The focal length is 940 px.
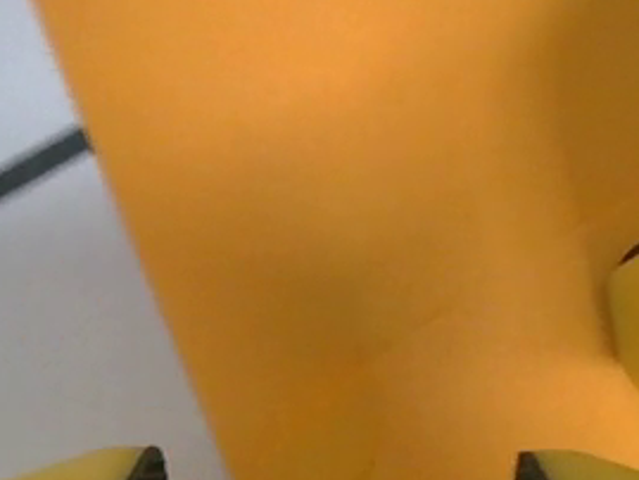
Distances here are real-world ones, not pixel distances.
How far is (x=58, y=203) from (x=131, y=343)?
2.1cm

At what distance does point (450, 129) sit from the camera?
5.03 inches

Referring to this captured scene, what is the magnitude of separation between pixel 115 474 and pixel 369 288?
5.0 centimetres

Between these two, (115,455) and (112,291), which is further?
(112,291)

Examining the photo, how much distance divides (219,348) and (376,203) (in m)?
0.028

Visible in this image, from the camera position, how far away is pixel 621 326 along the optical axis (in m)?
0.125

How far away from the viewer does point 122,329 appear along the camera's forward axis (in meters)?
0.125

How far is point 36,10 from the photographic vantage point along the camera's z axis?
4.94 inches

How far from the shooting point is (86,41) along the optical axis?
126 millimetres

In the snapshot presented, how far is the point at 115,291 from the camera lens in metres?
0.125

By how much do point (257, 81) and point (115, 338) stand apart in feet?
0.127

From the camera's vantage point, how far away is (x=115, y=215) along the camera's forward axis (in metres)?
0.125

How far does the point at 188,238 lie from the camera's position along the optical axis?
0.125 meters

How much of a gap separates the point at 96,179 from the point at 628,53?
0.075 metres

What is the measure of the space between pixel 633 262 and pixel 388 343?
0.108 feet

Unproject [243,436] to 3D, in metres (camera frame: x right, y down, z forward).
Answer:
(-0.010, 0.025, 0.125)

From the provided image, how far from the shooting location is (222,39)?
0.127m

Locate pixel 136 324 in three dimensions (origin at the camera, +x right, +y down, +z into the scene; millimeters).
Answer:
(-24, 11, 125)

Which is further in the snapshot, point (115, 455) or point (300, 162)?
point (300, 162)

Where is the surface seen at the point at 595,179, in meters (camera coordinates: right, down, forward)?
(0.038, -0.008, 0.129)
